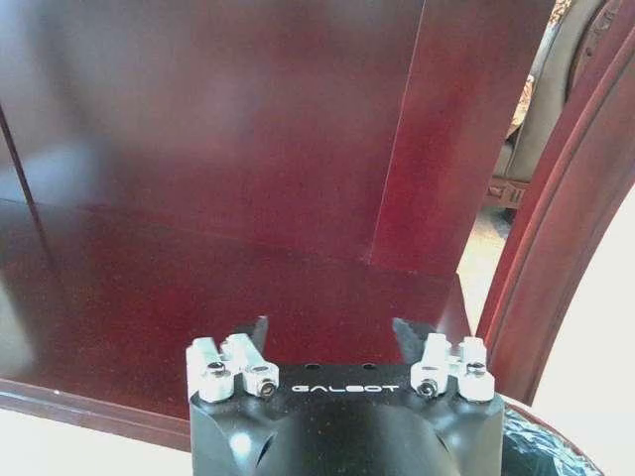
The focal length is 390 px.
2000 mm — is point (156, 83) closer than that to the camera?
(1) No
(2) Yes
(2) Yes
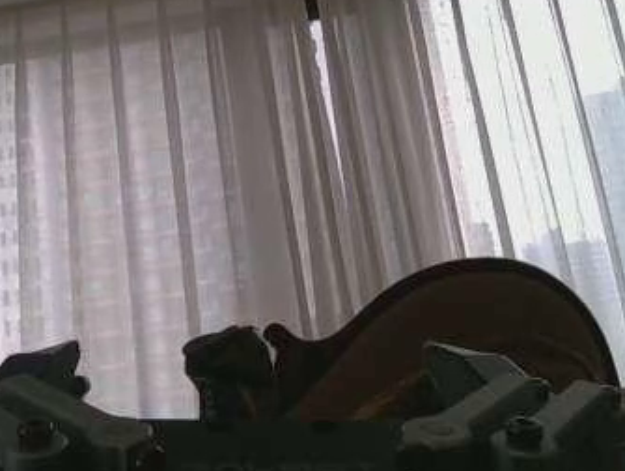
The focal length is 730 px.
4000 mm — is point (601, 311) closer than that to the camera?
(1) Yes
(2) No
(1) Yes
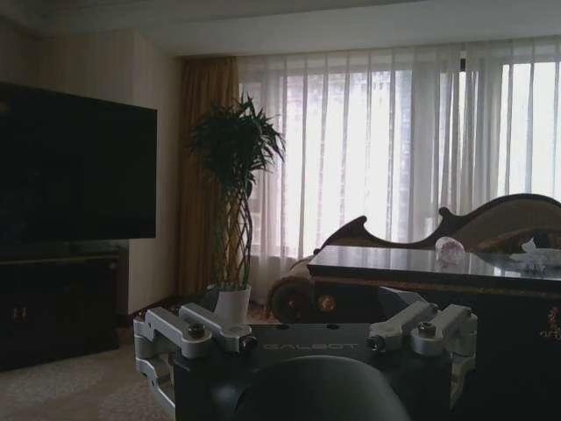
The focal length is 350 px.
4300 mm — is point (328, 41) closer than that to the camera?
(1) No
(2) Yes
(2) Yes
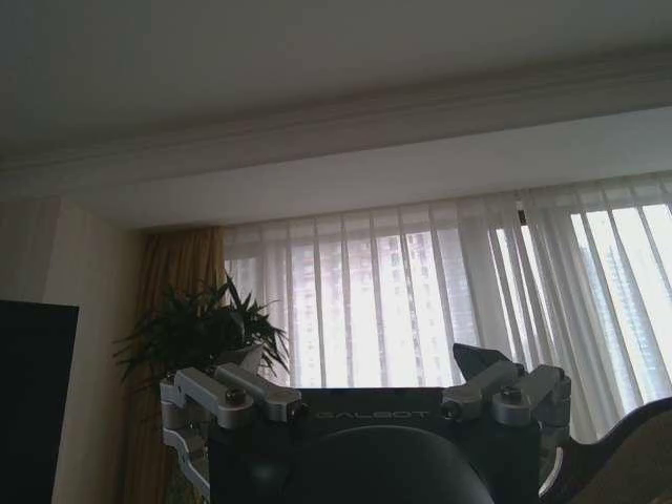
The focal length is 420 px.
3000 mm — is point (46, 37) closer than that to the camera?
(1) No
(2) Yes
(2) Yes
